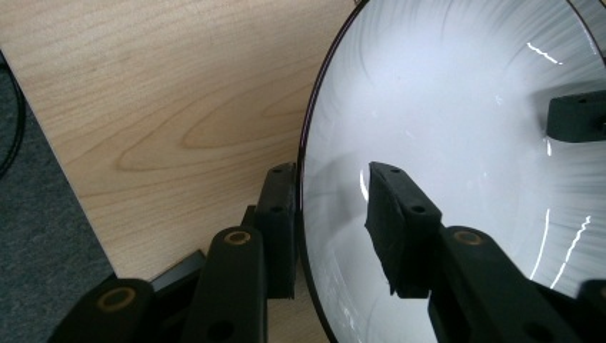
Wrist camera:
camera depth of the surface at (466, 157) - 17.9 cm
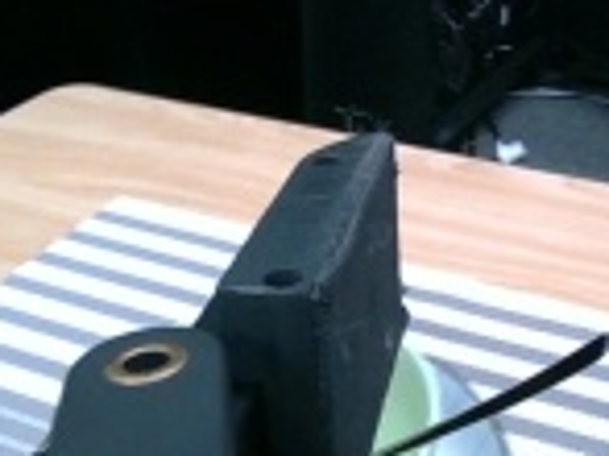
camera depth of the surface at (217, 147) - 62.5 cm
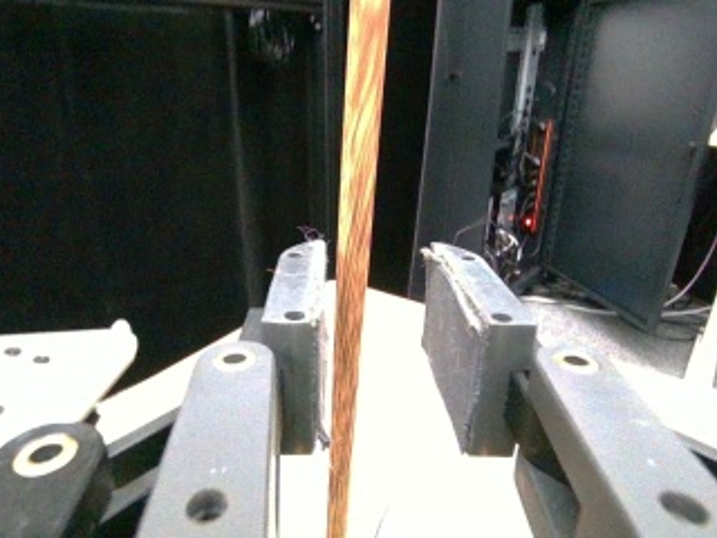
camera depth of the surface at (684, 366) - 158.3 cm
